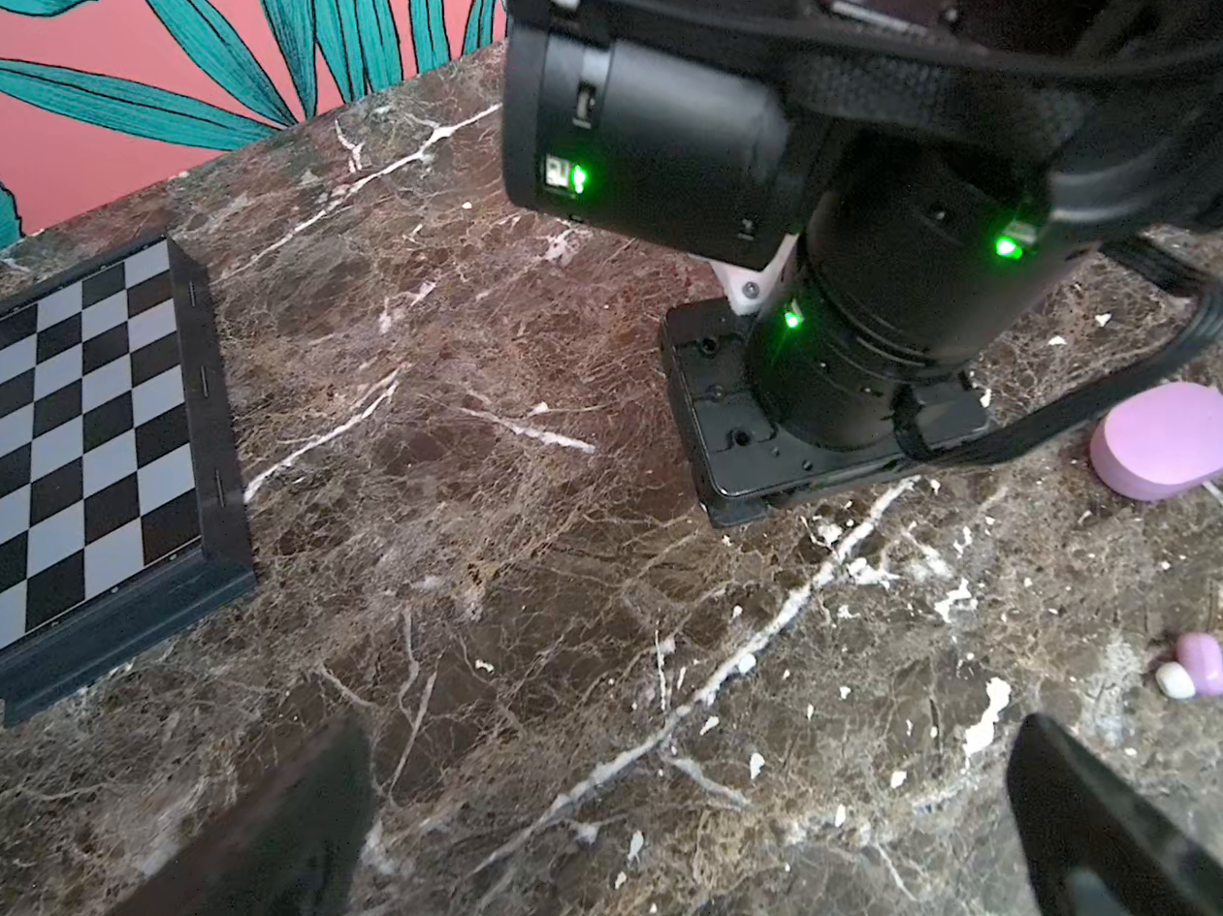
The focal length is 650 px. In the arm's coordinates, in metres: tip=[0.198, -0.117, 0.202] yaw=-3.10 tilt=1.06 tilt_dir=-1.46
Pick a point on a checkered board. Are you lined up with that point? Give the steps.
Checkered board: pixel (82, 462)
Going straight down, the gripper lands at: (739, 811)
Error right in the image ≈ -0.332 m
Error up in the image ≈ 0.150 m
Image right, in the arm's axes = (cos(yaw), sin(yaw)) = (cos(-3.10), sin(-3.10)) = (-0.999, -0.042)
Image up, in the arm's axes = (-sin(yaw), cos(yaw)) = (0.042, -0.999)
Move = error right × image right + error up × image up = -0.332 × (-0.999, -0.042) + 0.150 × (0.042, -0.999) = (0.338, -0.136) m
New position = tip + move = (0.198, -0.117) + (0.338, -0.136) = (0.536, -0.253) m
Length of the move = √(0.338² + (-0.136)²) = 0.364 m
Lined up (within 0.02 m)? 0.364 ≥ 0.02, so no
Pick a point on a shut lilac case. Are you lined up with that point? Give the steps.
Shut lilac case: pixel (1169, 440)
Going straight down, the gripper lands at: (739, 811)
Error right in the image ≈ 0.195 m
Error up in the image ≈ 0.123 m
Image right, in the arm's axes = (cos(yaw), sin(yaw)) = (cos(-3.10), sin(-3.10)) = (-0.999, -0.042)
Image up, in the arm's axes = (-sin(yaw), cos(yaw)) = (0.042, -0.999)
Move = error right × image right + error up × image up = 0.195 × (-0.999, -0.042) + 0.123 × (0.042, -0.999) = (-0.190, -0.131) m
New position = tip + move = (0.198, -0.117) + (-0.190, -0.131) = (0.008, -0.248) m
Length of the move = √((-0.190)² + (-0.131)²) = 0.231 m
Lined up (within 0.02 m)? 0.231 ≥ 0.02, so no
